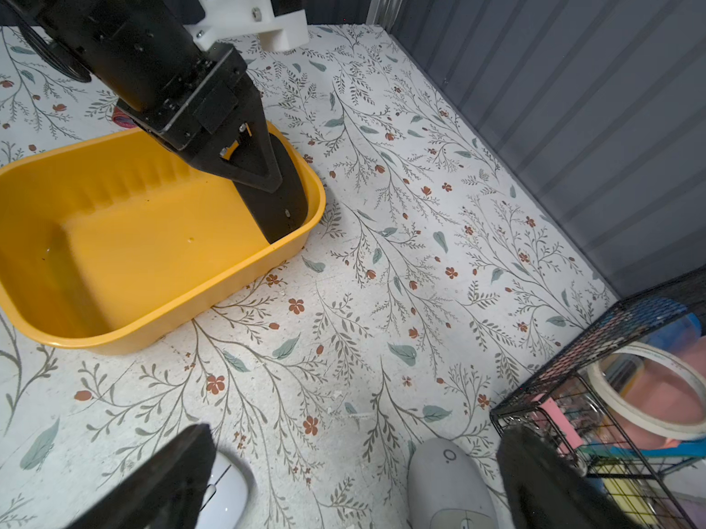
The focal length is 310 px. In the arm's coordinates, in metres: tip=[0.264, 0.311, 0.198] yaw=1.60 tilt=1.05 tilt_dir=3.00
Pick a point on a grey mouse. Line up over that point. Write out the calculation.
Grey mouse: pixel (453, 518)
Where the gripper would land: (294, 460)
Offset right in the image ≈ 0.119 m
Offset up in the image ≈ -0.034 m
Image right, in the arm's axes = (cos(yaw), sin(yaw)) = (cos(1.60), sin(1.60)) = (-0.029, 1.000)
Image up, in the arm's axes = (-sin(yaw), cos(yaw)) = (-1.000, -0.029)
Move = offset right × image right + offset up × image up = 0.119 × (-0.029, 1.000) + (-0.034) × (-1.000, -0.029) = (0.031, 0.120) m
New position = tip + move = (0.264, 0.311) + (0.031, 0.120) = (0.295, 0.431) m
Distance to move = √(0.031² + 0.120²) = 0.124 m
Lined up before the move (within 0.02 m)? 0.124 ≥ 0.02, so no
